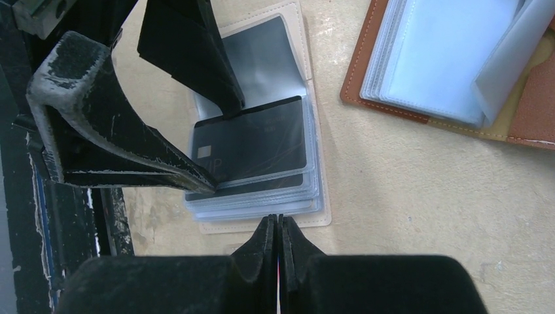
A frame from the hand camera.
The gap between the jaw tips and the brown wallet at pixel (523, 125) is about 14 cm.
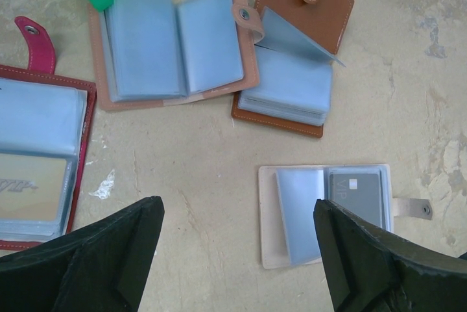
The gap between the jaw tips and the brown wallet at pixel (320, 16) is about 24 cm.
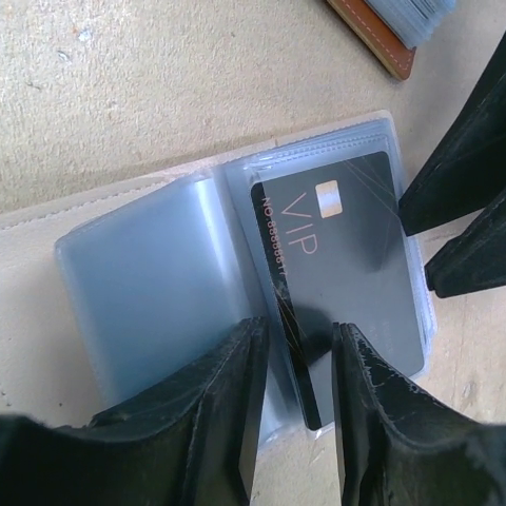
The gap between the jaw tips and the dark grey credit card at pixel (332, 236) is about 3 cm.
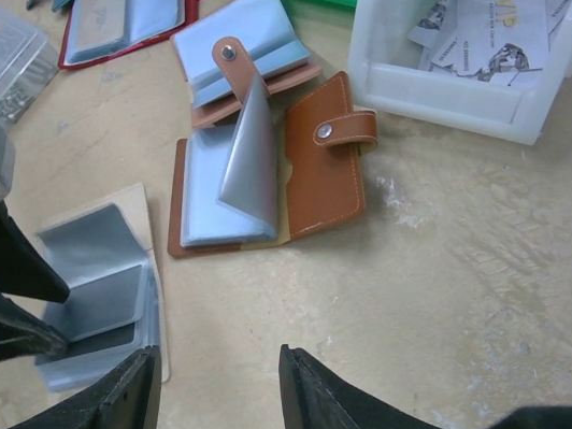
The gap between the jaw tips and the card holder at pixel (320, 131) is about 20 cm.
